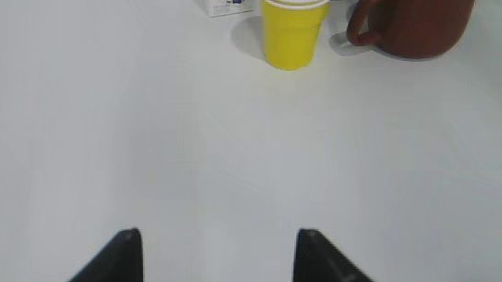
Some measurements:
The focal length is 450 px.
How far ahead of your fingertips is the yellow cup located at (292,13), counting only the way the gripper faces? 302 mm
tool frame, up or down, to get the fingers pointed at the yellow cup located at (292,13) up
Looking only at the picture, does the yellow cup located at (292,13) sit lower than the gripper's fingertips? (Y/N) N
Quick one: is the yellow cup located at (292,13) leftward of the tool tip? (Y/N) N
